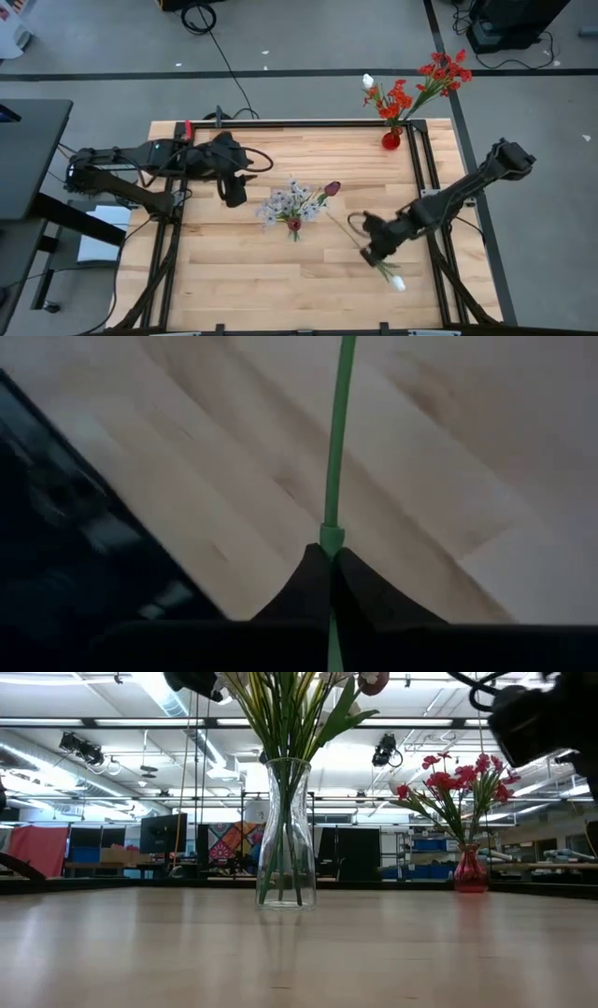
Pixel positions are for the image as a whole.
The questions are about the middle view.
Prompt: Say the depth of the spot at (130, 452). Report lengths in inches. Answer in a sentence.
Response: Along the camera's viewing axis, the spot at (130, 452) is 10.5 in out.

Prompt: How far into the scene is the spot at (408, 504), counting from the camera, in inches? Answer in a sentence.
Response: The estimated depth of the spot at (408, 504) from the camera is 6.5 in.

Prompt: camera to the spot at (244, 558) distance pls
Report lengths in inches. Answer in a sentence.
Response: The spot at (244, 558) appears at a camera distance of 9.7 in.

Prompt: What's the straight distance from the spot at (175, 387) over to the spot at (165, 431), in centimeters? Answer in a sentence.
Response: distance from the spot at (175, 387) to the spot at (165, 431) is roughly 3.8 cm

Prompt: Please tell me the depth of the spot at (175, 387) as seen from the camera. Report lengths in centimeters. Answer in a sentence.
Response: The camera is separated from the spot at (175, 387) by 21.6 cm.

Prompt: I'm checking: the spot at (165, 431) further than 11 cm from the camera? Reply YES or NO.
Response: YES

